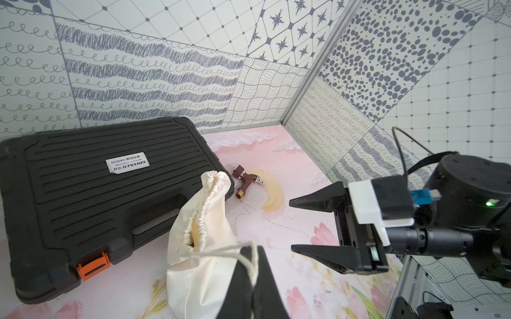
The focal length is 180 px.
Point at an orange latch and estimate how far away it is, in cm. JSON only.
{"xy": [98, 265], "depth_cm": 28.0}
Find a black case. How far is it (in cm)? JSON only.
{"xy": [75, 208], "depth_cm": 29.3}
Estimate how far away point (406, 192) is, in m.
0.157
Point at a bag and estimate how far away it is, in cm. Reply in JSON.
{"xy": [192, 287], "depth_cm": 27.4}
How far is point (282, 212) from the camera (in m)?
0.566
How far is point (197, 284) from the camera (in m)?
0.273
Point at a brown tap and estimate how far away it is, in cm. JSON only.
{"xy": [240, 174], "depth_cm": 55.9}
